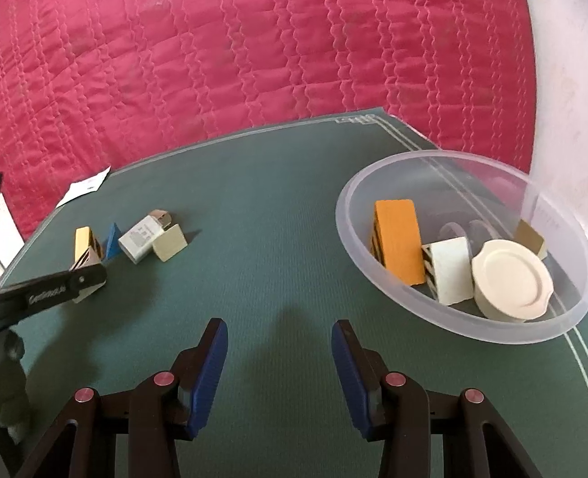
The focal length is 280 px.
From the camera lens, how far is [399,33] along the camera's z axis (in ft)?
1.420

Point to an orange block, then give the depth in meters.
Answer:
[399,241], 0.176 meters

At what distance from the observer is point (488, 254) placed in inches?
6.04

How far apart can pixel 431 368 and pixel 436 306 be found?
0.134 feet

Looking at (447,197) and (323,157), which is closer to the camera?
(447,197)

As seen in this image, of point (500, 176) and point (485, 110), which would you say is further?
point (485, 110)

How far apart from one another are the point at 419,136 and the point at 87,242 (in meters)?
0.484

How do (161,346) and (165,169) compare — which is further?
(165,169)

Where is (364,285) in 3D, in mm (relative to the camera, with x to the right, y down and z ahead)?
(49, 31, 187)

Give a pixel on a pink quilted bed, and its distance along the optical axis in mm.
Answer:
[232,60], 470 mm

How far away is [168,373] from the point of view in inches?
2.85

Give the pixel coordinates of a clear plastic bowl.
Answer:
(367, 245)

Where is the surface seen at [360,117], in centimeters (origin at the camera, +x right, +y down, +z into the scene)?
(13.4, -24.1, 50.5)

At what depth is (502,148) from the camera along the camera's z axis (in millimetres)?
562

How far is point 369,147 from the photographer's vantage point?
1.242 ft

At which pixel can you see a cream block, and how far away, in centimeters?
(451, 270), 15.8 centimeters

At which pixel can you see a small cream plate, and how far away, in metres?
(512, 279), 0.139 metres

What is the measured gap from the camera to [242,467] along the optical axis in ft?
0.336

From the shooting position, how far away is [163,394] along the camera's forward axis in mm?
63

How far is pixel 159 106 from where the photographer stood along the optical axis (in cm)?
50.8

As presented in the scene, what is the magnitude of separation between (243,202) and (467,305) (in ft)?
0.797

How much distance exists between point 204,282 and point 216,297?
2.3 cm
